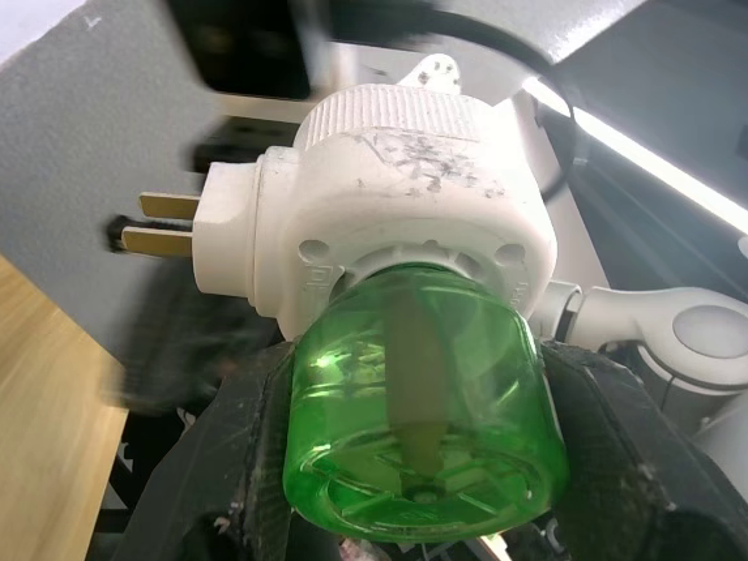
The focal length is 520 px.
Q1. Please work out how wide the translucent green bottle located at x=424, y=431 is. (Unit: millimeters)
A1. I'd estimate 38 mm.

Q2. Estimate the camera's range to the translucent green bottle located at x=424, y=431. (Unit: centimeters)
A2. Roughly 6.8 cm.

